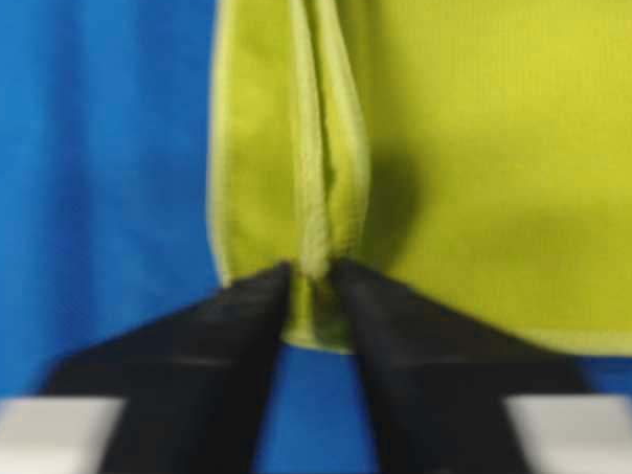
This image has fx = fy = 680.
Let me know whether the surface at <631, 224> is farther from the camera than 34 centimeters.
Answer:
No
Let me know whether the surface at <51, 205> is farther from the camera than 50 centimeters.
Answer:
No
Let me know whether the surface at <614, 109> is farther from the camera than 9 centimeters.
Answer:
Yes
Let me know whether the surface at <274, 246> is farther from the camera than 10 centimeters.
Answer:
Yes
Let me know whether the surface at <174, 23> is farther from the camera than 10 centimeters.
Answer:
Yes
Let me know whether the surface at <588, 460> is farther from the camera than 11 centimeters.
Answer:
No
